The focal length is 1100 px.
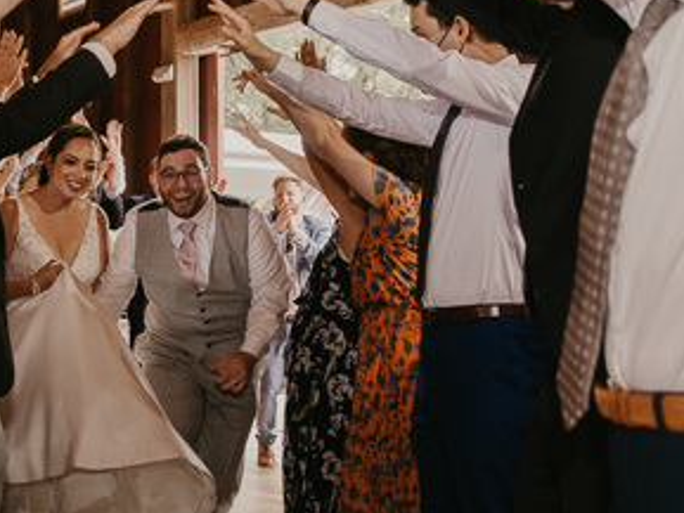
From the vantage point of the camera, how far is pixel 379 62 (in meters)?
2.38

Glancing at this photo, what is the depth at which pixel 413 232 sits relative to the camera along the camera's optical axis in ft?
10.6

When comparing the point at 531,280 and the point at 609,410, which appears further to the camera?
the point at 531,280

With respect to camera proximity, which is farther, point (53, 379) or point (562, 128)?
point (53, 379)

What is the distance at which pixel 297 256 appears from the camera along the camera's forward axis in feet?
24.6

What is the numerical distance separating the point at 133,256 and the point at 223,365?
0.57 metres

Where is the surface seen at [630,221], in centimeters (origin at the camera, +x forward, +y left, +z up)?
(132, -32, 4)

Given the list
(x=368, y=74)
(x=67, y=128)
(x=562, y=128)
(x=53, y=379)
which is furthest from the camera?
(x=368, y=74)

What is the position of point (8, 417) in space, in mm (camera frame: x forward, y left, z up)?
(3163, 985, -480)

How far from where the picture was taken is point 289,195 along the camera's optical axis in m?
7.80

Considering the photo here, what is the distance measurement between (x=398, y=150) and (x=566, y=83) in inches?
66.8

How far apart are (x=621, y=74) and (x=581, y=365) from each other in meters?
0.36

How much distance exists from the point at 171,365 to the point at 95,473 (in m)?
0.87

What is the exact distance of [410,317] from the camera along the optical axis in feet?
10.7

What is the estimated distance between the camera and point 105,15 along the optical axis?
32.7ft

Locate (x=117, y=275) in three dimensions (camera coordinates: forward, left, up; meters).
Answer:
(4.15, 0.86, -0.07)

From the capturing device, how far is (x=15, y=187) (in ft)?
17.5

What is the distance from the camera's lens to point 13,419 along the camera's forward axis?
3151 mm

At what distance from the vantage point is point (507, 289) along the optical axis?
2555mm

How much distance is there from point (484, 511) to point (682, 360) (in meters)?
1.34

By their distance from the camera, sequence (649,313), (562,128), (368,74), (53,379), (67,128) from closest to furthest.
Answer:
(649,313) < (562,128) < (53,379) < (67,128) < (368,74)

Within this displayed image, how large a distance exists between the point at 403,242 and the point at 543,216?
1.56 metres
